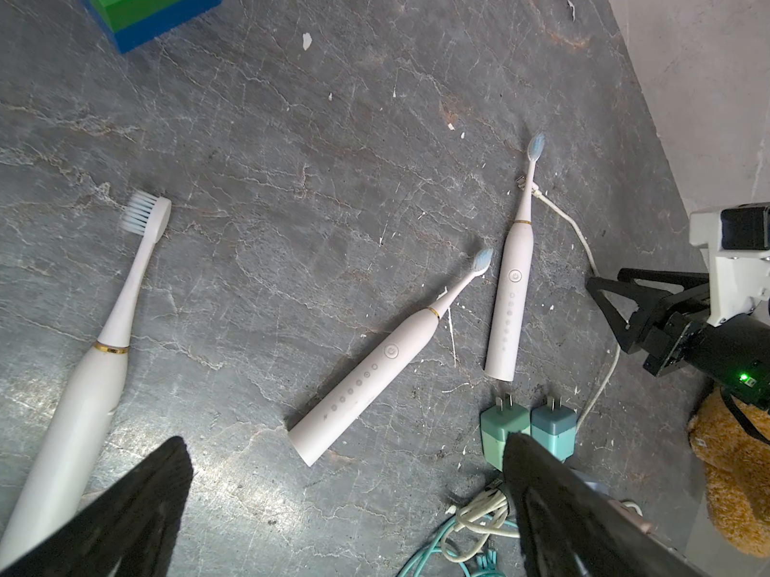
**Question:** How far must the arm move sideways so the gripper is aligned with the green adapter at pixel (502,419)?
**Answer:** 14 cm to the right

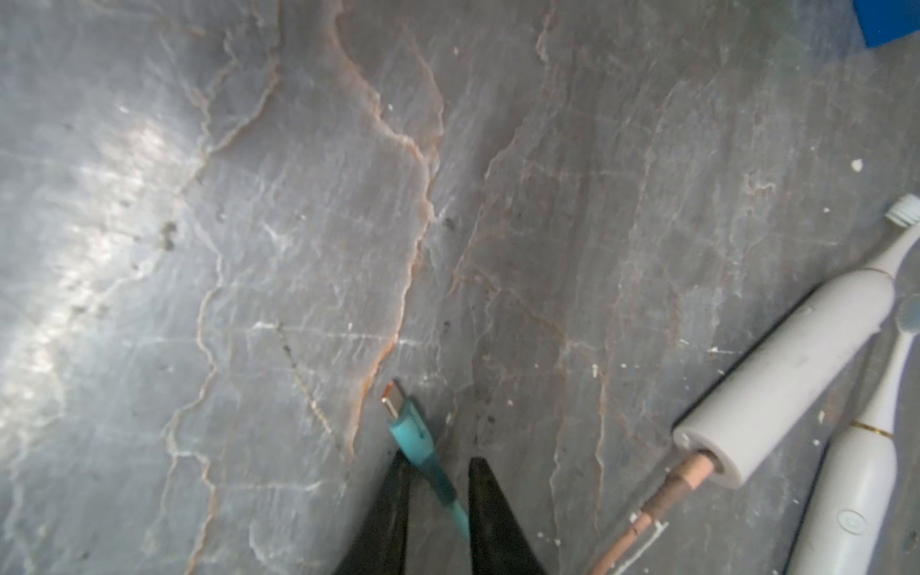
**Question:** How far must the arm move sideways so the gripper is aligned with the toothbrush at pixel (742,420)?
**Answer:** 11 cm to the right

